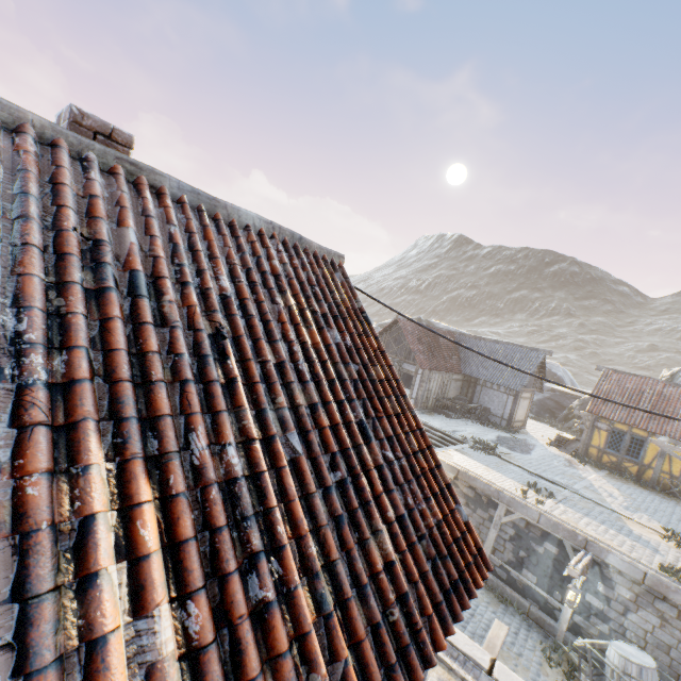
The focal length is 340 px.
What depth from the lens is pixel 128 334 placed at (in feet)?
6.95

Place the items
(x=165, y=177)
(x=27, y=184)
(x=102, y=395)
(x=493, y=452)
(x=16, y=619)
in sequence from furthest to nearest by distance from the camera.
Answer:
(x=493, y=452), (x=165, y=177), (x=27, y=184), (x=102, y=395), (x=16, y=619)

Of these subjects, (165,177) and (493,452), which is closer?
(165,177)

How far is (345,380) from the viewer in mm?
3480

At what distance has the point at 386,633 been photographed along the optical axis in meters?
2.20

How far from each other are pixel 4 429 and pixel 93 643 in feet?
3.07

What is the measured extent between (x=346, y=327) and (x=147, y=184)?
8.05 feet

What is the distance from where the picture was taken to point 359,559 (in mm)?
2373

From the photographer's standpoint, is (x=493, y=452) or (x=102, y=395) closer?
(x=102, y=395)

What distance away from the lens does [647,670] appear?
822cm

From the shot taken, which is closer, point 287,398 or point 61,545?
point 61,545

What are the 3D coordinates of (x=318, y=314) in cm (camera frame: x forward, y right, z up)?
(381, -24, 29)

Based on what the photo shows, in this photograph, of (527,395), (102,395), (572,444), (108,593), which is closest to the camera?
(108,593)

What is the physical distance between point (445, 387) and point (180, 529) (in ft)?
82.7

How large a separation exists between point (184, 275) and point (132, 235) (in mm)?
434

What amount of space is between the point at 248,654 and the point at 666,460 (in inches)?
979

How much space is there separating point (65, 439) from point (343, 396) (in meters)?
2.14

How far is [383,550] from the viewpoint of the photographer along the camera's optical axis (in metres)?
2.62

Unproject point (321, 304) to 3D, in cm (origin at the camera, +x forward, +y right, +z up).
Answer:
(401, -22, 42)

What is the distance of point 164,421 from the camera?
192cm

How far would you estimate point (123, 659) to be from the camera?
4.40 ft

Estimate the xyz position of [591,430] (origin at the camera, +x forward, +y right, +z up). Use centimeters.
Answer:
(2070, 1524, -547)

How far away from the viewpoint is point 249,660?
1.60m
